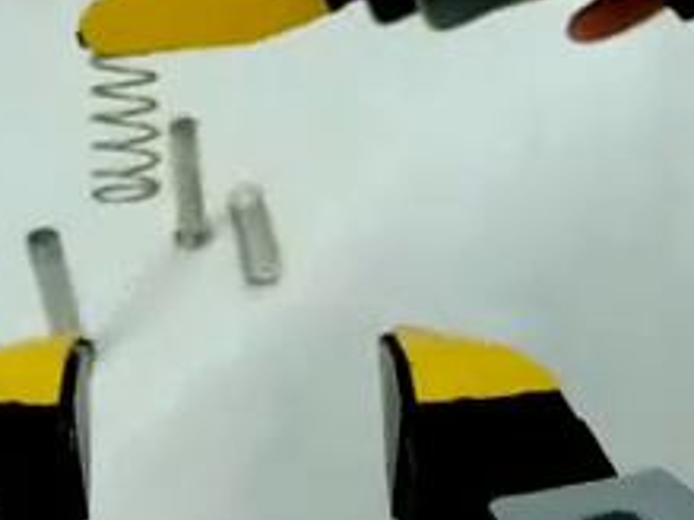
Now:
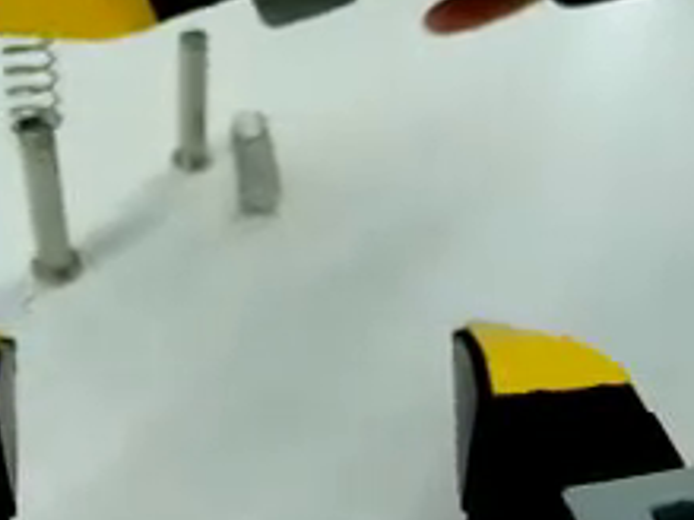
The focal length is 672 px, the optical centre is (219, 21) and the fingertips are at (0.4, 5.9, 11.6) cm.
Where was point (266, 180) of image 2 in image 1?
[267, 251]
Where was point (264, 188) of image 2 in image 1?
[266, 259]
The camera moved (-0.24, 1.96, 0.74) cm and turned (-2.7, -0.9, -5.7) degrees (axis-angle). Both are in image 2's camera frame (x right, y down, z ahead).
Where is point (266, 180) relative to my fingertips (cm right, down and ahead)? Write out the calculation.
Match in image 1: (267, 251)
Lens distortion: too large to triangulate
Depth ≈ 25.3 cm
Right of the camera = (x − centre x) × depth ÷ focal length = (266 − 219) × 25.3 ÷ 672 = 1.8 cm
Down from the camera = (y − centre y) × depth ÷ focal length = (180 − 21) × 25.3 ÷ 672 = 6.0 cm
From the fingertips = (right, down, depth) − fingertips = (1.8, 6.0, 25.3) − (0.4, 5.9, 11.6) = (1.4, 0.1, 13.7) cm
Between the fingers? no
